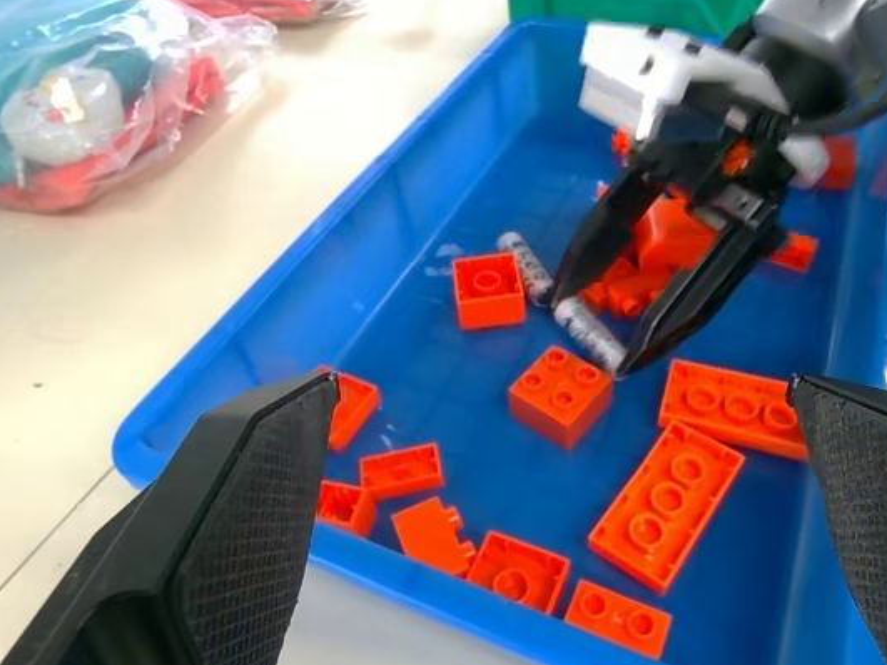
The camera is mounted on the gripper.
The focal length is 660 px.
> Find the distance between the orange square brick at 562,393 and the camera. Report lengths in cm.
25.2 cm
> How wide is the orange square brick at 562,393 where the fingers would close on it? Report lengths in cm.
3.3 cm
